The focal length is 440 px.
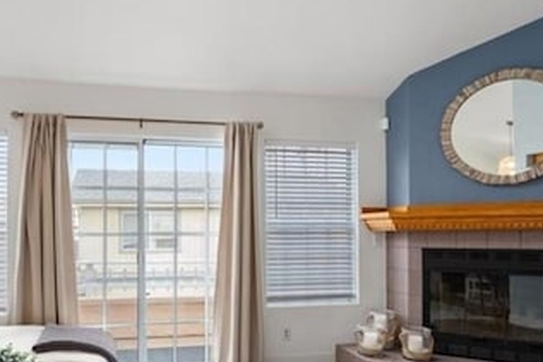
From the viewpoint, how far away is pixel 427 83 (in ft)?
13.5

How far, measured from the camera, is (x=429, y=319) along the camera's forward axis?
3.91 m

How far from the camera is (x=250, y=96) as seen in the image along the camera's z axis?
13.0ft

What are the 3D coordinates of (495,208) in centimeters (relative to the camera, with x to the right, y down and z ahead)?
(157, 24, 364)

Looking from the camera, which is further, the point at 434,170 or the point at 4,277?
the point at 434,170

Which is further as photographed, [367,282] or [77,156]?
[367,282]

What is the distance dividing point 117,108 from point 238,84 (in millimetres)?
1032

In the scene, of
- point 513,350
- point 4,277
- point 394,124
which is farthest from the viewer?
point 394,124

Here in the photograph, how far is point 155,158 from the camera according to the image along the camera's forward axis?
12.1 feet

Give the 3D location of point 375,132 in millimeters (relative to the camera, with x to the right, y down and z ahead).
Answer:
(885, -402, 4408)

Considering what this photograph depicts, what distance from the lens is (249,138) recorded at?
3.81m

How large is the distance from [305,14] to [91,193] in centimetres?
207

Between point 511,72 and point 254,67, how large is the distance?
185 cm

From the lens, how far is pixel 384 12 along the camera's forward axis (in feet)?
11.1

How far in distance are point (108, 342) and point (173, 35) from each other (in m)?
2.17

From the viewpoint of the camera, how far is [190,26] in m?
3.13

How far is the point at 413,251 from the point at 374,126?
1.19 m

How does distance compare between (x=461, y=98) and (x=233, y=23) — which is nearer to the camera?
(x=233, y=23)

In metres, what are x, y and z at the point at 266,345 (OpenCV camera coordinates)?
(-0.07, 1.44, 3.77)

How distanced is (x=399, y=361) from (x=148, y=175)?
8.20ft

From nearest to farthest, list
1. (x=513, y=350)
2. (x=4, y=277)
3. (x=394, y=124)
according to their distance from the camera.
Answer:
(x=4, y=277) < (x=513, y=350) < (x=394, y=124)

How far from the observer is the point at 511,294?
373 centimetres

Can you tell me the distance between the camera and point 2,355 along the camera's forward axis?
1.43m
